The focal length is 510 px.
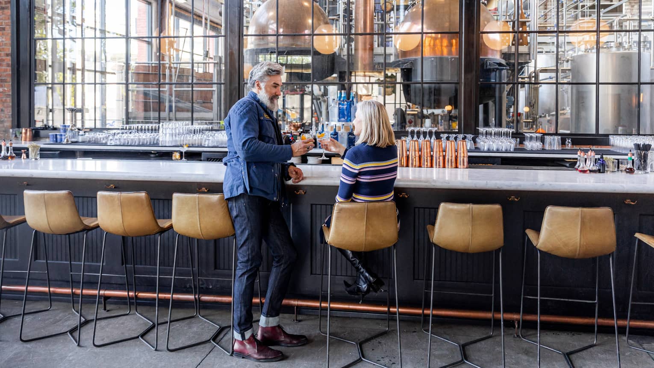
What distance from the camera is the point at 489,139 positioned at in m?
6.37

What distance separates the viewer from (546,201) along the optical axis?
11.0 ft

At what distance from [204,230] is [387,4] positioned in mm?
5421

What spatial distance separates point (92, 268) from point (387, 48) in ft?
15.9

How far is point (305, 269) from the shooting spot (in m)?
3.61

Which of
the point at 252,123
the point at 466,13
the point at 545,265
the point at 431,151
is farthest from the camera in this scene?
the point at 466,13

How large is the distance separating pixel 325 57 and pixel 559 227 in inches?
195

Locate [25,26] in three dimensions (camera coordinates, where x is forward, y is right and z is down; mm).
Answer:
(7633, -4500, -2344)

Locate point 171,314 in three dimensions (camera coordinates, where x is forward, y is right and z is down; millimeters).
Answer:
(3699, -1122, 942)

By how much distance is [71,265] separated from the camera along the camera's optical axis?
369 centimetres

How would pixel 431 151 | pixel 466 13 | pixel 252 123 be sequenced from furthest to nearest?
1. pixel 466 13
2. pixel 431 151
3. pixel 252 123

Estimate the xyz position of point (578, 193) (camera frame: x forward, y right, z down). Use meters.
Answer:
(3.29, 1.62, 0.06)

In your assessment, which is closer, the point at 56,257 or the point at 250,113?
the point at 250,113

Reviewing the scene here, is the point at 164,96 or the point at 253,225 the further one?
the point at 164,96

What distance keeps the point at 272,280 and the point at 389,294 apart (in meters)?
0.89

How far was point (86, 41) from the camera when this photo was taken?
308 inches

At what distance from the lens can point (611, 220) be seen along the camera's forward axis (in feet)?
9.21

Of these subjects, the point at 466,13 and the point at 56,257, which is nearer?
the point at 56,257

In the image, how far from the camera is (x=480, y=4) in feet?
22.2

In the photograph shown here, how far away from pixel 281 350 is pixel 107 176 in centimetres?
172

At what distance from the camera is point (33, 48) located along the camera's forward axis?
7.72 meters

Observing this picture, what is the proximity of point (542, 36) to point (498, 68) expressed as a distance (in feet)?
17.0

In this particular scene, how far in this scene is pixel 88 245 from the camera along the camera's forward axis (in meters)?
3.87
